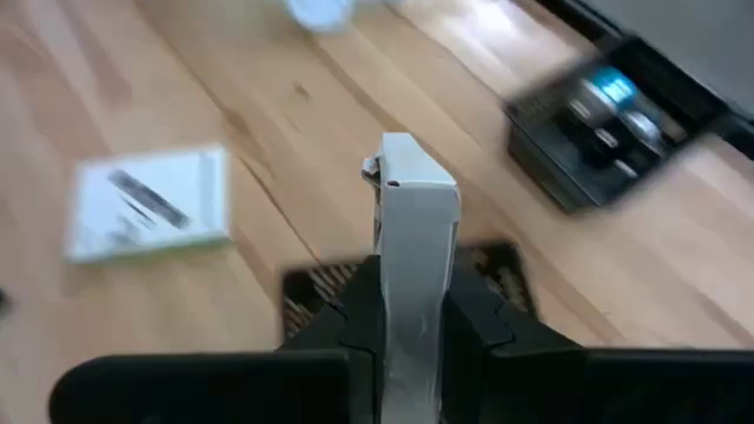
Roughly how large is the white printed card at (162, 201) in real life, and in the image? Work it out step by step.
Actual size ~ 11.8 cm
Endpoints: (72, 214), (226, 193)
Apparent size = sqrt((226 - 72)**2 + (214 - 193)**2) = 155 px
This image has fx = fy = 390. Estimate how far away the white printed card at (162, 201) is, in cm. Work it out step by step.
Depth = focal length * actual size / apparent size = 390 * 11.8 / 155 = 29.7 cm
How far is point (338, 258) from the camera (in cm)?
30.0
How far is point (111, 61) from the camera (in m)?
0.381
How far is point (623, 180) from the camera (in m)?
0.323
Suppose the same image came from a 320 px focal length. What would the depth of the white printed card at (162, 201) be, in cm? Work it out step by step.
Depth = focal length * actual size / apparent size = 320 * 11.8 / 155 = 24.4 cm
